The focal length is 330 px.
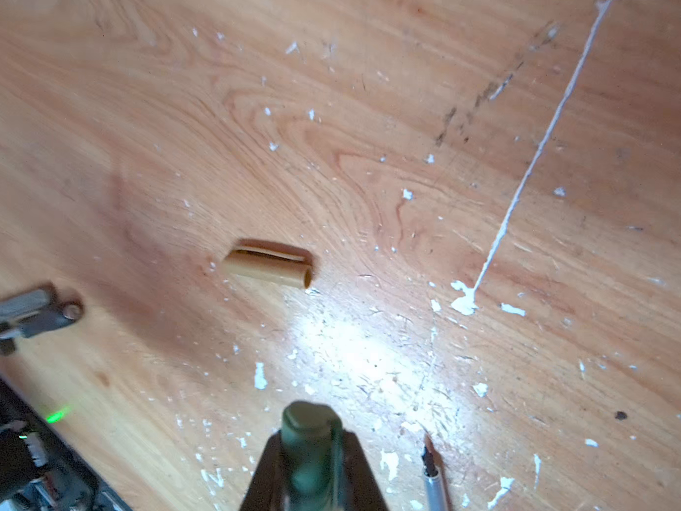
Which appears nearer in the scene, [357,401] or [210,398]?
[357,401]

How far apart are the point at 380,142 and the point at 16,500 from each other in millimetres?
571

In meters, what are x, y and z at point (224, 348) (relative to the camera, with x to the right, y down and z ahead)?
(-0.084, 0.063, 0.231)

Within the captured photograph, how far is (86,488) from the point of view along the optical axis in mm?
329

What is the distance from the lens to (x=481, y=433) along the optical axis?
0.183 m

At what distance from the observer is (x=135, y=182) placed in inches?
8.99

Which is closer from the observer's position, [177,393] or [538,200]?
[538,200]

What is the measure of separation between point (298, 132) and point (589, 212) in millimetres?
140

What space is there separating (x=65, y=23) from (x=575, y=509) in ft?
1.365

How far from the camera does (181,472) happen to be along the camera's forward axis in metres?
0.277

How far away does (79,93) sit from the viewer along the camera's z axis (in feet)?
0.752

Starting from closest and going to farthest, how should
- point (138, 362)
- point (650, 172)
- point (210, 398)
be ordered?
1. point (650, 172)
2. point (210, 398)
3. point (138, 362)

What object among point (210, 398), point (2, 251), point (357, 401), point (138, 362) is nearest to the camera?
point (357, 401)

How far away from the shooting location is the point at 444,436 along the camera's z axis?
7.48 inches

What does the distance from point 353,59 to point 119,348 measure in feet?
0.915

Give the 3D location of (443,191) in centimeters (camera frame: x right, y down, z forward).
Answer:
(4.9, -2.9, 16.5)

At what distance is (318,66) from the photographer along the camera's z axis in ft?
0.564

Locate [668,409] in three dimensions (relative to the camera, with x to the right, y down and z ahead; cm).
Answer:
(14.0, 6.2, 15.5)

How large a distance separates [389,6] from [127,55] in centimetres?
17.1

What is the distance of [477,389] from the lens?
0.587 ft

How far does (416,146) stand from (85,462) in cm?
43.8

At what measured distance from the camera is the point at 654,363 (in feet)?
0.501

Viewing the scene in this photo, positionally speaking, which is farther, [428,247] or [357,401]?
[357,401]
